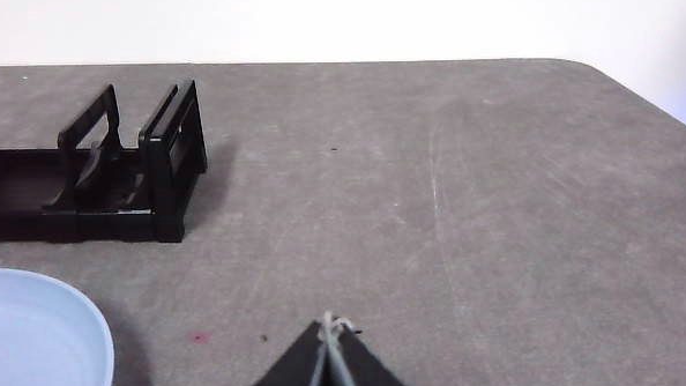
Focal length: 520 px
[INFO] L/R of the blue plate seen at <17, 373> w.r.t. gripper: Left
[INFO] the blue plate seen at <17, 373> along-axis distance ahead of gripper: 107 mm
[INFO] Wrist-cam up/down from the tool axis toward the blue plate seen at <17, 373>: Down
